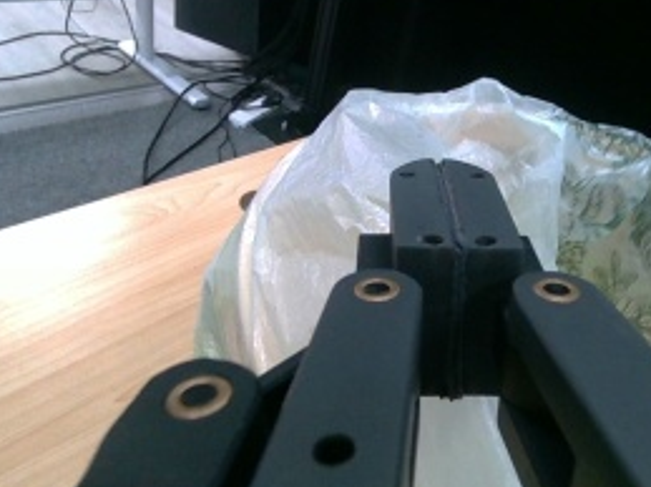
closer to camera: the spot at column 174, row 337 or the spot at column 247, row 131? The spot at column 174, row 337.
Of the two, the spot at column 94, row 284 and the spot at column 245, row 84, which is closest to the camera? The spot at column 94, row 284.
Guess how far the spot at column 189, row 56 is from the lens. In m, please. 2.19 meters.
